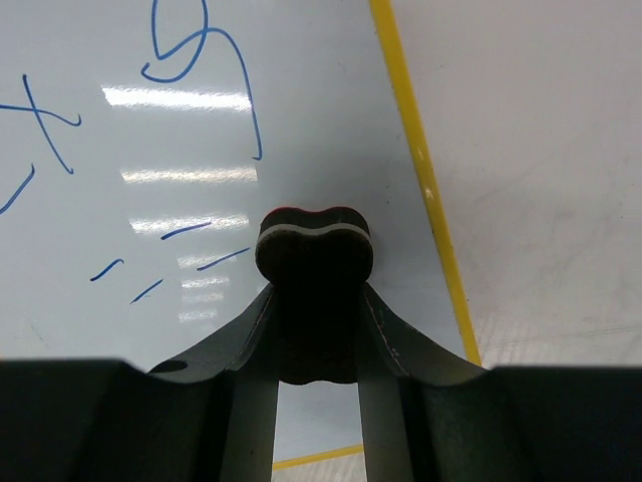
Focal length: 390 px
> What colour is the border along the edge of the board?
The border of the board is yellow.
> Pixel [261, 337] and the small black eraser at [315, 263]: distance? [centimeters] Tell me briefly.
roughly 4.4 cm
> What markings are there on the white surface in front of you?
Blue handwritten squiggles and short dashes
> Camera distance of the small black eraser at [315, 263]? [centimeters] Tell me briefly.
Depth: 13.3 cm.
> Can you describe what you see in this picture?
My dark gripper fingers are around a small dark object that looks like an eraser, over a shiny white board with a yellow border and blue pen marks on it.
> Estimate, in the real 3D scene, the distance from pixel [344, 461] to pixel [263, 450]. [centimeters] Tell me briefly.
~14.8 cm
